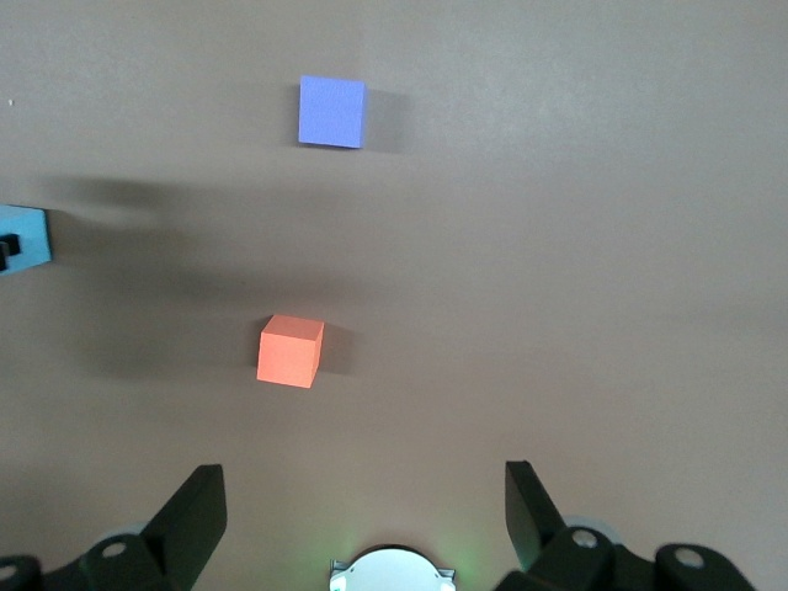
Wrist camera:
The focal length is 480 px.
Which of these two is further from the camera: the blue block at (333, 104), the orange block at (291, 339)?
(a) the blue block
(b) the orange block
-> b
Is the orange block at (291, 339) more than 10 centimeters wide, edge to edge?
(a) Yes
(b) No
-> b
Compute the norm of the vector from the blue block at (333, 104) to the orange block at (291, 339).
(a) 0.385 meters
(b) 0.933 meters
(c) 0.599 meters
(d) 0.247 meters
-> d
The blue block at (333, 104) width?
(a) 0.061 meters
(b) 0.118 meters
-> a
